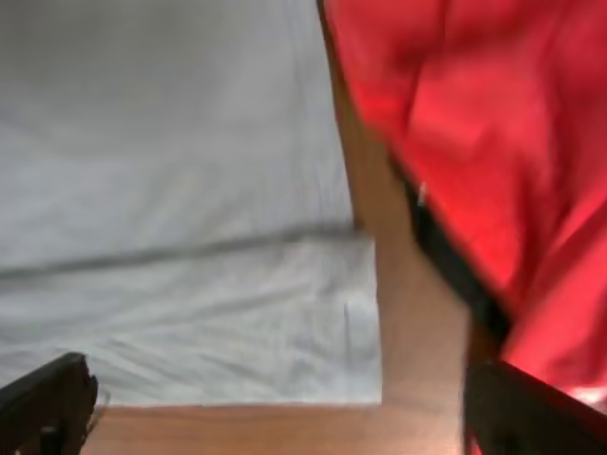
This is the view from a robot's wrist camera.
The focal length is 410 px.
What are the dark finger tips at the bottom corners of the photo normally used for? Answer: Gripping objects
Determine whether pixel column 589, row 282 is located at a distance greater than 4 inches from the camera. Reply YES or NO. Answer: YES
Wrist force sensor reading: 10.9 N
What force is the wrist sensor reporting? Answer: The wrist sensor is reporting 10.9 N.
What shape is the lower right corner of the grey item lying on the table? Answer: It is roughly a right angle, like the corner of a rectangle.
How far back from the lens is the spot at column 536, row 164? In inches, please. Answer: 9.3 inches
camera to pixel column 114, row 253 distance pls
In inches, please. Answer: 11.1 inches
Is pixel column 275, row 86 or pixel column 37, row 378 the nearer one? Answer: Pixel column 37, row 378
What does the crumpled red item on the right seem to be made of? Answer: It seems to be made of fabric.
